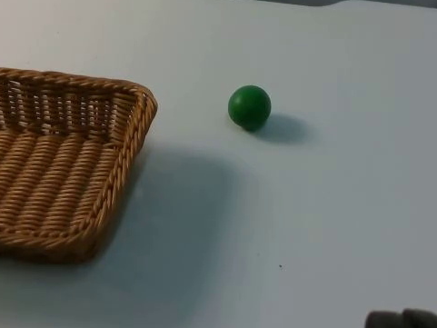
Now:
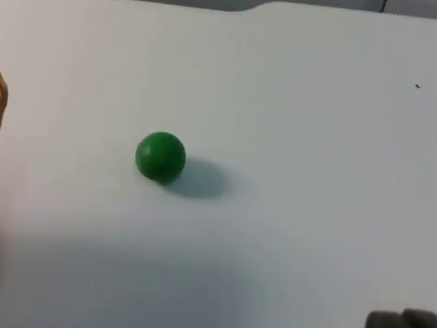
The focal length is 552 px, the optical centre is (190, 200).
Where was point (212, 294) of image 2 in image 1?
[288, 213]
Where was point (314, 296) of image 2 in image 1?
[380, 220]
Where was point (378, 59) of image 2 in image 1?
out of view
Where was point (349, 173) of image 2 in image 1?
[416, 130]
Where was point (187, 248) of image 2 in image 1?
[268, 179]
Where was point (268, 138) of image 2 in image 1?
[343, 101]
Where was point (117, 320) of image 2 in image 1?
[207, 226]
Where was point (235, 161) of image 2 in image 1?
[313, 117]
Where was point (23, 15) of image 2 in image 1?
[134, 4]
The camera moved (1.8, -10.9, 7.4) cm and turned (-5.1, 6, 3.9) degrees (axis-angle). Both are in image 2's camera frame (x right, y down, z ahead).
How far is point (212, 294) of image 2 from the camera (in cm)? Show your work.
Match in image 1: (288, 213)
Lens distortion: small
With the camera's turn undone = (288, 213) rotated by (5.1, -6, -3.9) degrees = (228, 159)
Disparity in y = 159 - 294 = -135 px
Pixels from centre = 159 - 200 = -41 px
Depth = (focal length × move down - pixels from centre × move ahead) / disparity = (552 × (-10.9) - (-41) × 7.4) / (-135) = (-6016.8 - (-303.4)) / (-135) = -5713.4 / (-135) = 42.3 cm
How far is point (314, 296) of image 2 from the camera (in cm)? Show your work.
Match in image 1: (380, 220)
Lens distortion: small
With the camera's turn undone = (380, 220) rotated by (5.1, -6, -3.9) degrees = (317, 160)
Disparity in y = 160 - 296 = -136 px
Pixels from centre = 160 - 200 = -40 px
Depth = (focal length × move down - pixels from centre × move ahead) / disparity = (552 × (-10.9) - (-40) × 7.4) / (-136) = (-6016.8 - (-296)) / (-136) = -5720.8 / (-136) = 42.1 cm
